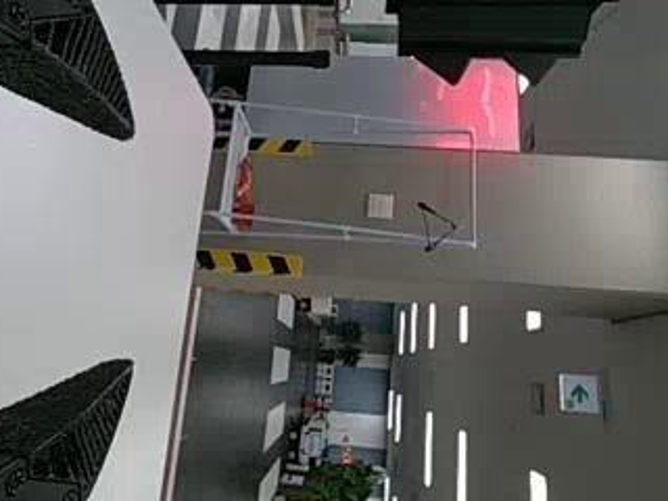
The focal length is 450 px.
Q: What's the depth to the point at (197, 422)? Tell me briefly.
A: Looks like 3.29 m.
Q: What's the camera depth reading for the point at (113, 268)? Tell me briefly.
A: Depth: 0.44 m.
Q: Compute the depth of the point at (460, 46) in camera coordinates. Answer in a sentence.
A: It's 1.82 m away.
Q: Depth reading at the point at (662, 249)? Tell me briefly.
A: Looks like 2.18 m.
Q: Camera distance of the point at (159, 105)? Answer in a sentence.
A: The camera is 0.51 m from the point at (159, 105).
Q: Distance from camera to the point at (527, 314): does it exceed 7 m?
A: Nope.
